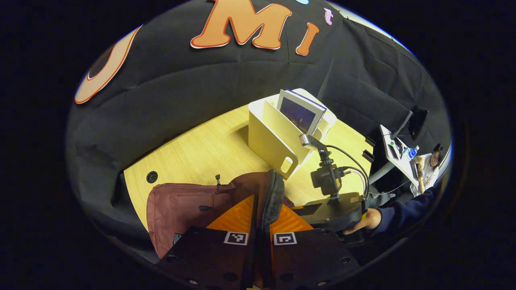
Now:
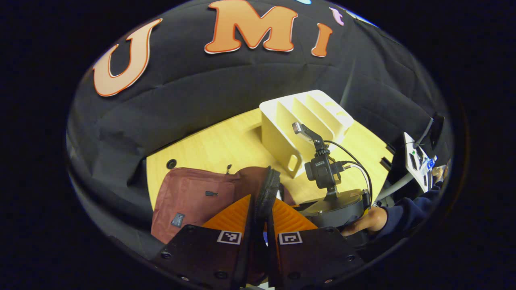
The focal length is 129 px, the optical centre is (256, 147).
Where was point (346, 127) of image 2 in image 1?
[331, 125]
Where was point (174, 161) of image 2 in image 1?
[154, 173]
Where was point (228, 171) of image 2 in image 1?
[219, 182]
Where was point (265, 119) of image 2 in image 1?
[254, 121]
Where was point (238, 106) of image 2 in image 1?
[218, 107]
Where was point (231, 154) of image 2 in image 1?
[217, 160]
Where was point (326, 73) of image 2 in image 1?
[305, 71]
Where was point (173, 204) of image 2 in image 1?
[167, 225]
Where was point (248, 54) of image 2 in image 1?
[235, 50]
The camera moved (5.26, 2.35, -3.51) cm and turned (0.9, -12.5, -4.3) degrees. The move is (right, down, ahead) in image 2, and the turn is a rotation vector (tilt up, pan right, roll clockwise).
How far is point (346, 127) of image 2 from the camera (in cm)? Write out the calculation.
Same point in image 1: (331, 125)
Lens distortion: too large to triangulate
Depth by eye ~ 38.1 cm
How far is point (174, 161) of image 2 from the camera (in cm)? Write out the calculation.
Same point in image 1: (154, 173)
Lens distortion: too large to triangulate
Depth by eye ~ 46.7 cm
